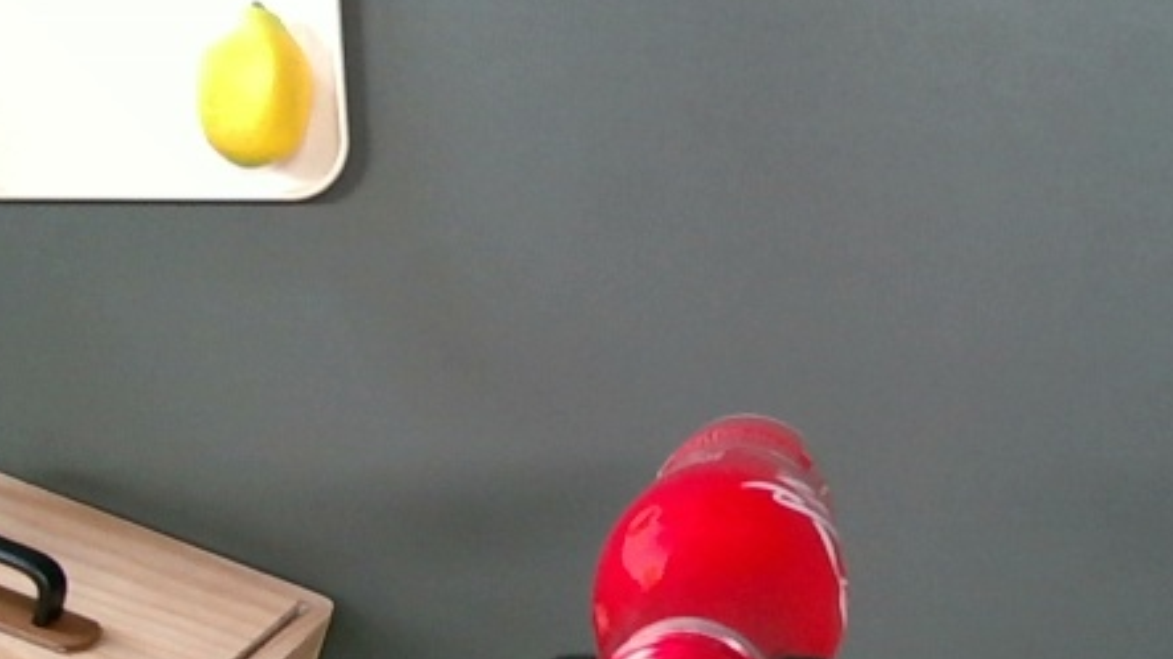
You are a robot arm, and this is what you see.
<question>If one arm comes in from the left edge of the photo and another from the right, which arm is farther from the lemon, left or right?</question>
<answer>Right.</answer>
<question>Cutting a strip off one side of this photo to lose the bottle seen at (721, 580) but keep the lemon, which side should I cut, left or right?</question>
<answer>Right.</answer>
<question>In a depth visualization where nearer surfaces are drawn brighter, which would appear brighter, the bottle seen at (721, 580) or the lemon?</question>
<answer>The bottle.</answer>
